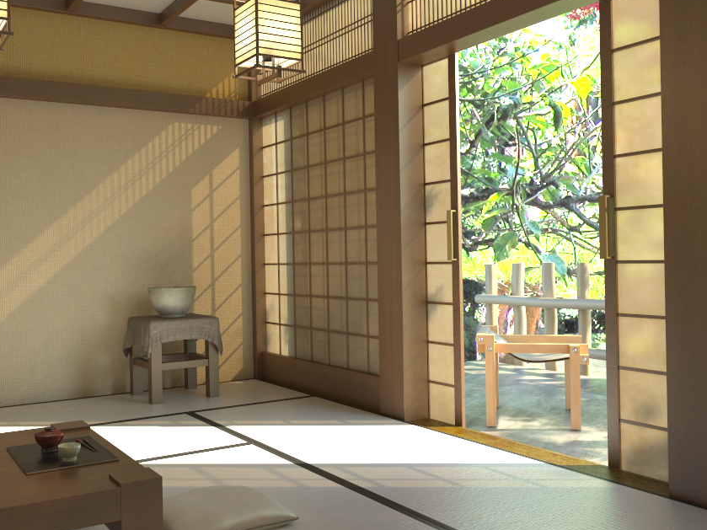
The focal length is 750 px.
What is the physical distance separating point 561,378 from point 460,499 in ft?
12.8

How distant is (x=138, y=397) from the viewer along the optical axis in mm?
5539

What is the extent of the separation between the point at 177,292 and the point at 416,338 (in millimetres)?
1852

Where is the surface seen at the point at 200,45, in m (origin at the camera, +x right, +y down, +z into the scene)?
(-1.27, -1.83, 6.14)

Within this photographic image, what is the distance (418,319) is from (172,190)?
8.10ft

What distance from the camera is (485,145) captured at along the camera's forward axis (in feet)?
34.6

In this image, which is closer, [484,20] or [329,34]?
[484,20]

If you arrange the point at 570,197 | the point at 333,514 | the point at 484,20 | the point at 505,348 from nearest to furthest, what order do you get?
the point at 333,514, the point at 484,20, the point at 505,348, the point at 570,197

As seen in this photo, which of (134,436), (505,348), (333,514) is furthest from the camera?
(505,348)

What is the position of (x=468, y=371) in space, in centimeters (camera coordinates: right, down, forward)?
(111, 103, 729)

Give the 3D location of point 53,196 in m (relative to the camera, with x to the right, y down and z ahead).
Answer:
(-2.24, -0.51, 5.50)

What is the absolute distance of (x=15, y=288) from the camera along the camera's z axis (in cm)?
535

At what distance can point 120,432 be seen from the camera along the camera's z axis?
4403mm

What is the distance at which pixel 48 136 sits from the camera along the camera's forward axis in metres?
5.47

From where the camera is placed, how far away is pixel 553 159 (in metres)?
10.2

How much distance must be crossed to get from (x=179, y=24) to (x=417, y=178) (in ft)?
8.56

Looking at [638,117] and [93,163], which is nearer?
[638,117]

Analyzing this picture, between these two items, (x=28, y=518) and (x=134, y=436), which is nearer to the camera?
(x=28, y=518)

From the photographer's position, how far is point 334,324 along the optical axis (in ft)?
18.0

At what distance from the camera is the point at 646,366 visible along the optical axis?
11.4ft

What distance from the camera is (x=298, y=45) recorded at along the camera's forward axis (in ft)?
10.4

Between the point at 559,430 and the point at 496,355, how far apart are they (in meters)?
0.85

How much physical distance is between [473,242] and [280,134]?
511 centimetres
